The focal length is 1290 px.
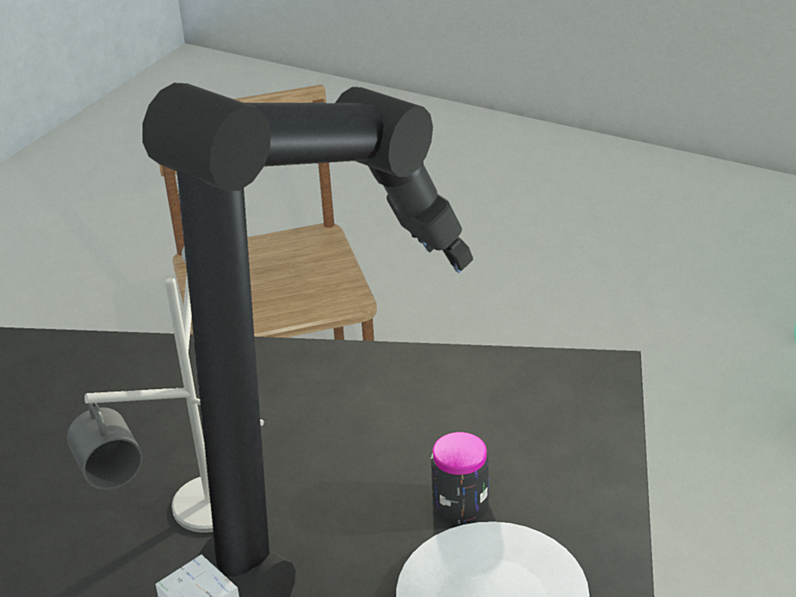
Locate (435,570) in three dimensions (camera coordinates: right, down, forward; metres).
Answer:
(0.053, 0.381, 1.807)

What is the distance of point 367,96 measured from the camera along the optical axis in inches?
63.45

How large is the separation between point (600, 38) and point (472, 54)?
20.19 inches

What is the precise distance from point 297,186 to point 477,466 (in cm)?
267.2

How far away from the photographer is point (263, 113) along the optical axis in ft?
4.404

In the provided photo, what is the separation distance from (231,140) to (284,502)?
781 millimetres

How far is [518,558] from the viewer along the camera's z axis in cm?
182.3

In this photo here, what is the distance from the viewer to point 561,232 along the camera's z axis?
13.434 feet

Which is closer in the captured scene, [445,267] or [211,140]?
[211,140]

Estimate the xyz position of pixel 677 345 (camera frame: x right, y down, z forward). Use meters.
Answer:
(0.779, 0.131, 3.604)

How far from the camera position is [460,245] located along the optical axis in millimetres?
1768

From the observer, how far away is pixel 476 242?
4.069m

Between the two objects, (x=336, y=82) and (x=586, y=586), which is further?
(x=336, y=82)

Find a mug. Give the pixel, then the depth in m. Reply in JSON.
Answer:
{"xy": [110, 455], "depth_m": 1.834}

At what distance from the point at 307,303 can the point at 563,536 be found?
4.339 feet

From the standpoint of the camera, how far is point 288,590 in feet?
5.594

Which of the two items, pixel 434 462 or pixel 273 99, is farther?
pixel 273 99

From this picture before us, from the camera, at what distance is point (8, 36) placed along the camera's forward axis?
449.0 centimetres
